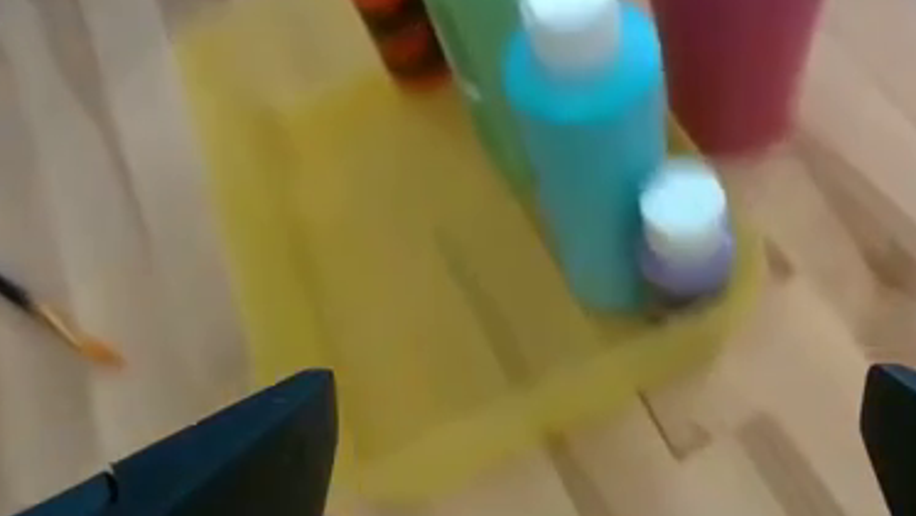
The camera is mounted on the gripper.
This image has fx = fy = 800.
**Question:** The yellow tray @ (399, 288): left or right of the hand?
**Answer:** left

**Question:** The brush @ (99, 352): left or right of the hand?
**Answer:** left

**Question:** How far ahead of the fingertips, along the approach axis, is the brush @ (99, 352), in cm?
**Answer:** ~25 centimeters

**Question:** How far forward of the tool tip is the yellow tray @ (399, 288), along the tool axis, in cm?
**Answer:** ~25 centimeters

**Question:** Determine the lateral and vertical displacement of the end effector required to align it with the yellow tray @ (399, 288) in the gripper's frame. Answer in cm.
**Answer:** 8 centimeters to the left, 8 centimeters down

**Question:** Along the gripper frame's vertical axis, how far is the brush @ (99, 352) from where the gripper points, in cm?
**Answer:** 12 centimeters down

